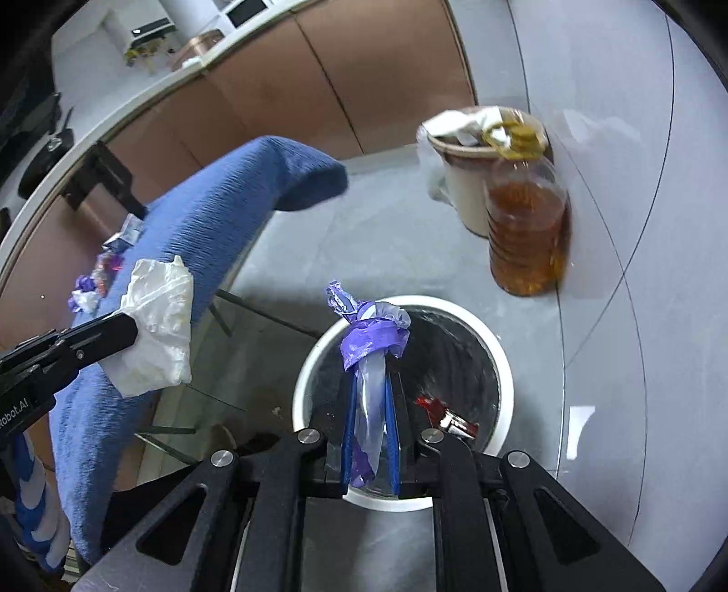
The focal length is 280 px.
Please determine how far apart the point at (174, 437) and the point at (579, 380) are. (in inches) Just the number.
43.1
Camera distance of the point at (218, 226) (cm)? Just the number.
26.3
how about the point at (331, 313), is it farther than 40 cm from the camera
yes
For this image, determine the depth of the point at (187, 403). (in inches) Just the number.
29.9
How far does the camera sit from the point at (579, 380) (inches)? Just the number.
13.4
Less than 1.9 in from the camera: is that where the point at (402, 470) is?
no
